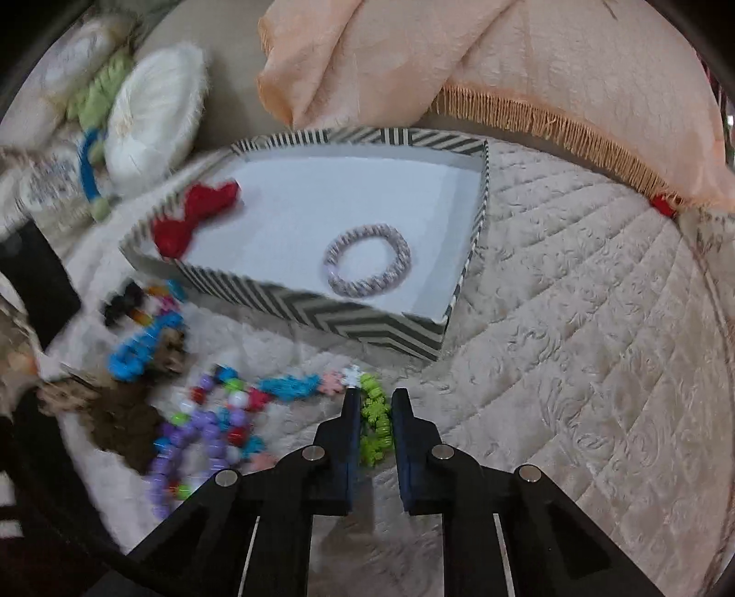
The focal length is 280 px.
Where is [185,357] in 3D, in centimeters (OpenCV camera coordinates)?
(-12.1, 2.0, 15.7)

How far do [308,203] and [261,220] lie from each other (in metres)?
0.045

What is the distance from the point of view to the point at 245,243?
0.213 meters

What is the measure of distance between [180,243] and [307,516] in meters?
0.259

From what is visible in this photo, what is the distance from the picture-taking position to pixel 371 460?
0.111 meters

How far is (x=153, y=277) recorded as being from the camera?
21.4cm

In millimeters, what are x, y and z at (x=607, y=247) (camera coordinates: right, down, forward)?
(205, -68, 173)

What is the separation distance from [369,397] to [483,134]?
38.7 centimetres

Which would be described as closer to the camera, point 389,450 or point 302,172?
point 389,450

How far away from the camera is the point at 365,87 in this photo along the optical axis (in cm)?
30.3

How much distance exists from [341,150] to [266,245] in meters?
0.164

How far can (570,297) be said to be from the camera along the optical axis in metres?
0.150

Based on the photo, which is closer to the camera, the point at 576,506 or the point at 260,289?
the point at 576,506

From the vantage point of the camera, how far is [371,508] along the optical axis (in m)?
0.102

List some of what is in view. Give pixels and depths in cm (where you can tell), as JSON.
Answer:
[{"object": "round white cushion", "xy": [152, 129]}, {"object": "bead chain", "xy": [375, 423]}, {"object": "striped tray", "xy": [322, 312], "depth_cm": 13.4}, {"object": "peach fringed blanket", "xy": [506, 60]}, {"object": "silver twisted bracelet", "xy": [368, 267]}, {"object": "red bow", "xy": [193, 216], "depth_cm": 22.9}]

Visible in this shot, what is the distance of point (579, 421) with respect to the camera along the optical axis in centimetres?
10.8

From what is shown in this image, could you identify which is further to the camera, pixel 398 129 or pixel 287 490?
pixel 398 129

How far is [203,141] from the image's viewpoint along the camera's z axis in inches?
19.22
